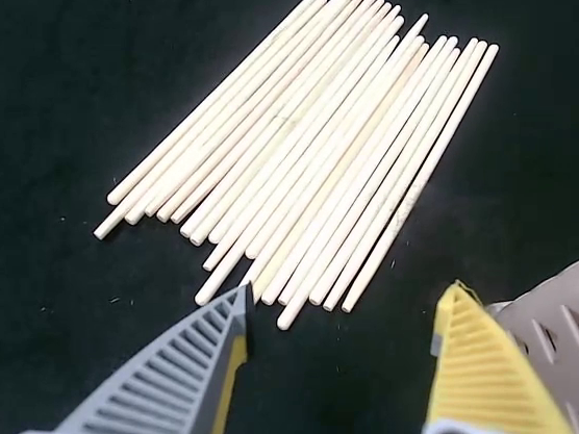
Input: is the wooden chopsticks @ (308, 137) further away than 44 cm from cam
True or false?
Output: False
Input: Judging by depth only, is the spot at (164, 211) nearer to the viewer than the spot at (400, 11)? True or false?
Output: True
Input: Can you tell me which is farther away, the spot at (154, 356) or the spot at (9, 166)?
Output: The spot at (9, 166)
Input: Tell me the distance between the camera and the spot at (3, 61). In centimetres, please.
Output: Roughly 23.2 cm
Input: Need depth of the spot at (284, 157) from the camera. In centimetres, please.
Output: Roughly 22.6 cm
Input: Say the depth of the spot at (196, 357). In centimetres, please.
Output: Roughly 10.1 cm
